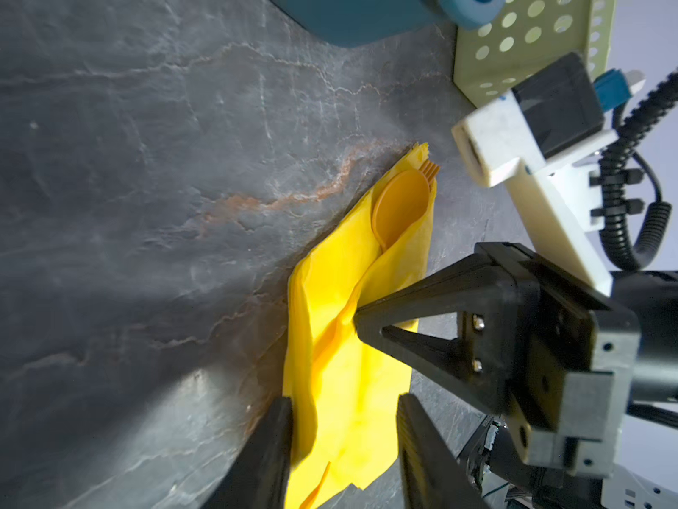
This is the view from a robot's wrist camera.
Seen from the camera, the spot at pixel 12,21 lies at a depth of 7 cm.
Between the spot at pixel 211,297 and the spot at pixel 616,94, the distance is 18 cm.
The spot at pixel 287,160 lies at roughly 12 cm from the camera.
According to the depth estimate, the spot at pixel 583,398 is 10 cm from the camera.
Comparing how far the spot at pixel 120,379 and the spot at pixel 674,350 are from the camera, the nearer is the spot at pixel 120,379.
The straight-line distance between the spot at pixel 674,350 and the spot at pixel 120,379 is 20 cm.
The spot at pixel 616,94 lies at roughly 11 cm from the camera.
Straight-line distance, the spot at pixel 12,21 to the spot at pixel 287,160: 8 cm.
